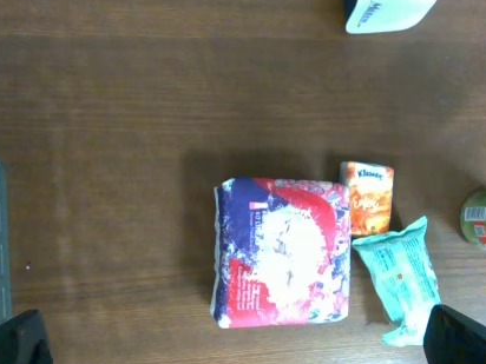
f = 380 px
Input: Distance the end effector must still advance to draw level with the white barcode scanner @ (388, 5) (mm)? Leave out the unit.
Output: 365
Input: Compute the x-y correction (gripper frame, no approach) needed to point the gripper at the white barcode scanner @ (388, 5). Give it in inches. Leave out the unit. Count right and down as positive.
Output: [6.0, -2.9]
